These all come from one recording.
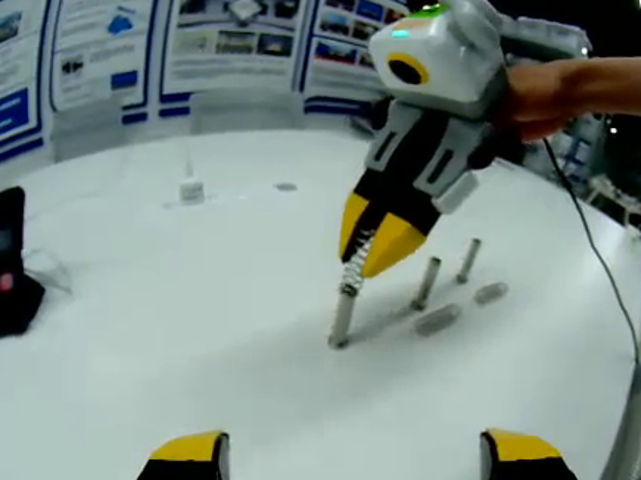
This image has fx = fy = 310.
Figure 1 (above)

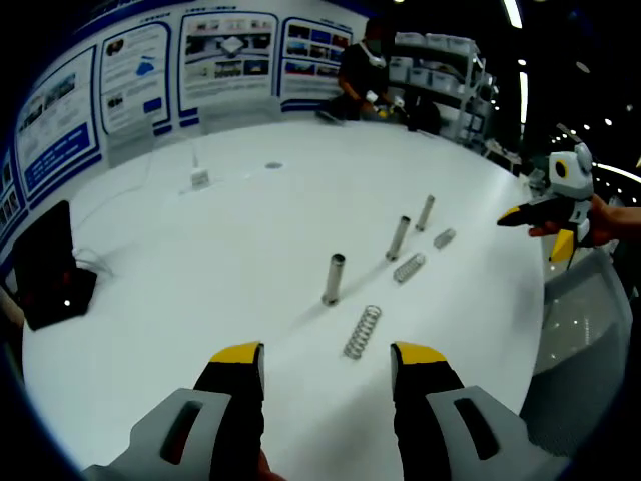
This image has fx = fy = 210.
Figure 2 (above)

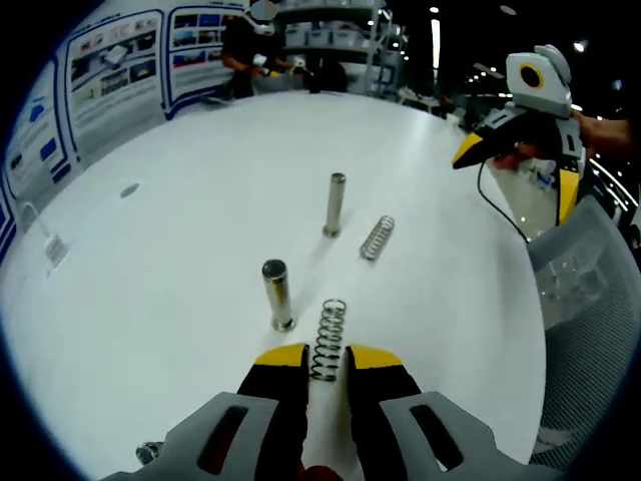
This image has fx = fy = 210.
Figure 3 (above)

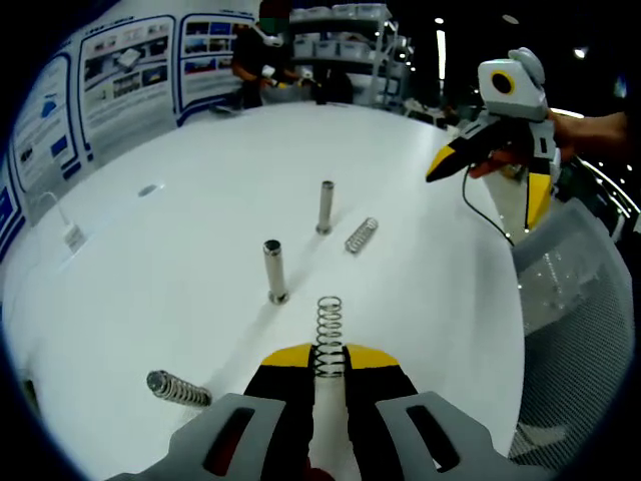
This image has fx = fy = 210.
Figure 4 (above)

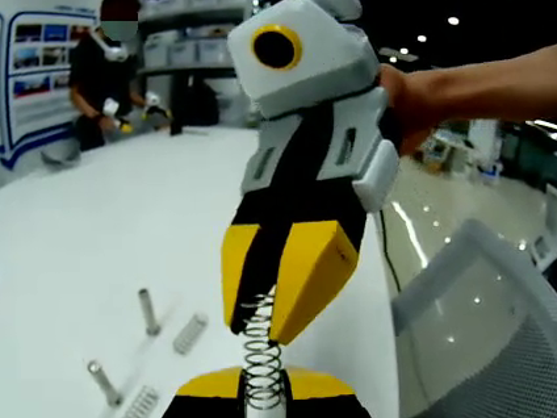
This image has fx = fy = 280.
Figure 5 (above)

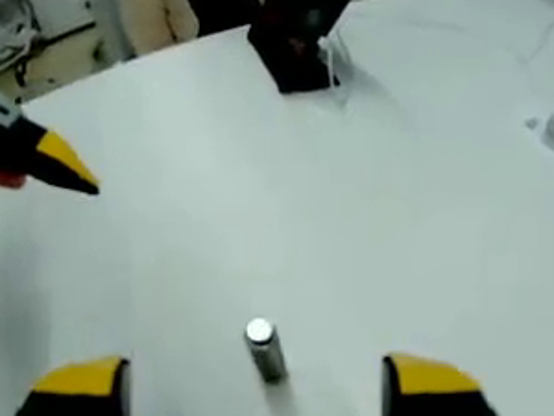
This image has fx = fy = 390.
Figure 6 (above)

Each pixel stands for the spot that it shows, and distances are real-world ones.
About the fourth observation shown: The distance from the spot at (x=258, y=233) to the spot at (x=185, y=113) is 219.7 cm.
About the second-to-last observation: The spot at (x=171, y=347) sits 24.4 cm from the camera.
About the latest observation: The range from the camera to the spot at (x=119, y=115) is 45.4 cm.
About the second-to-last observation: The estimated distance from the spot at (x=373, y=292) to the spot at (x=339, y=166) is 30.1 cm.
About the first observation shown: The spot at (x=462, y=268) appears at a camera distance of 35.1 cm.
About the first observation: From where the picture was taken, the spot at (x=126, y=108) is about 159.2 cm away.
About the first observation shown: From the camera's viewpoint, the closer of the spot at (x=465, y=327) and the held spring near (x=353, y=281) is the held spring near (x=353, y=281).
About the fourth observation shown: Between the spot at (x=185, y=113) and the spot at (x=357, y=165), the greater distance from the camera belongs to the spot at (x=185, y=113).
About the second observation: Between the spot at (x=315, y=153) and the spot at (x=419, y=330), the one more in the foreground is the spot at (x=419, y=330).
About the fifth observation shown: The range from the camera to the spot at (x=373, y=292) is 36.4 cm.
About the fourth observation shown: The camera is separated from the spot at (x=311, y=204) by 27.2 cm.
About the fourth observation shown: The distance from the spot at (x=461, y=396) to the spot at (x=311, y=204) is 26.8 cm.
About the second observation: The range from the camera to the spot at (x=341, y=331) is 17.9 cm.
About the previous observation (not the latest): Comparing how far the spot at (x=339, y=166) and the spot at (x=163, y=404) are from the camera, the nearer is the spot at (x=339, y=166).
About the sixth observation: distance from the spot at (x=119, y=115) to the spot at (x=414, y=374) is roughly 45.9 cm
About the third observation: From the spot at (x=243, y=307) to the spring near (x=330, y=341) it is 6.3 cm.
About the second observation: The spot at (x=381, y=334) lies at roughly 17.8 cm from the camera.
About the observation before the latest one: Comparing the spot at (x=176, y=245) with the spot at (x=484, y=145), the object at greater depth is the spot at (x=484, y=145).
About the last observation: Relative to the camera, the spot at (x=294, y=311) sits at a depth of 23.8 cm.
